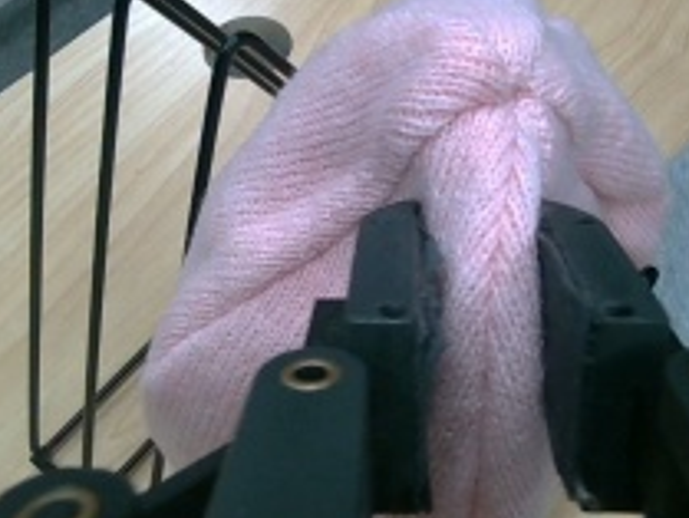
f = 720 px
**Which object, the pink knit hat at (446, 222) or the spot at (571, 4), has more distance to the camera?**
spot at (571, 4)

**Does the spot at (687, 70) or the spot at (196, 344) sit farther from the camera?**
spot at (687, 70)

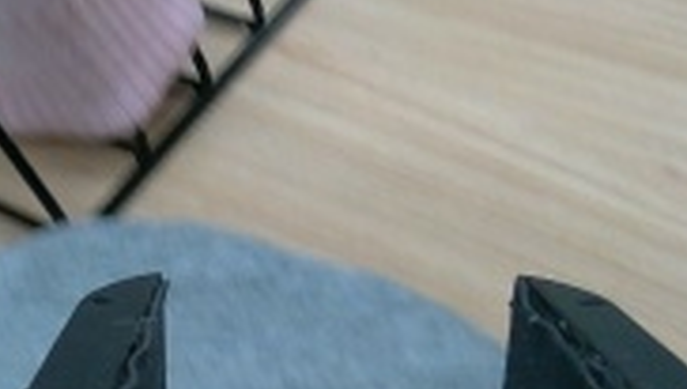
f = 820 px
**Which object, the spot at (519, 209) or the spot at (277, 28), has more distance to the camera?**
spot at (277, 28)

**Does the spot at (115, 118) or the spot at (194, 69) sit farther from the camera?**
spot at (194, 69)

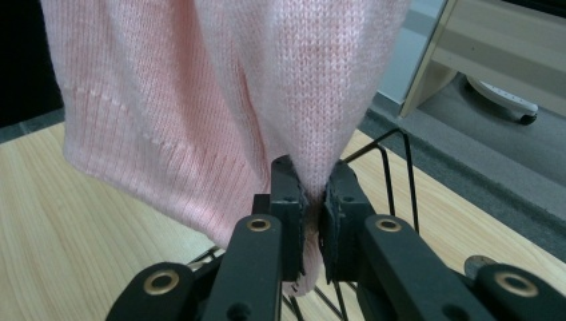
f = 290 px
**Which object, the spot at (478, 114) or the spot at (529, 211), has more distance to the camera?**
spot at (478, 114)

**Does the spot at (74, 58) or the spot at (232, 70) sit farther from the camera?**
spot at (74, 58)

